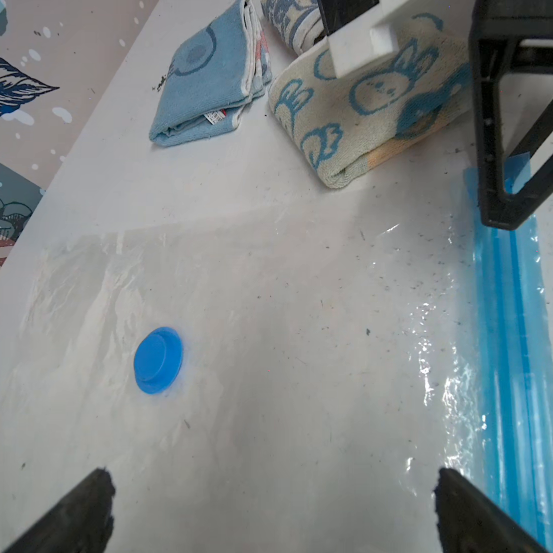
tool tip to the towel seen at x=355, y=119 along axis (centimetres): 23
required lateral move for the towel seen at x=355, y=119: right
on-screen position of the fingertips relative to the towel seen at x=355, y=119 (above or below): below
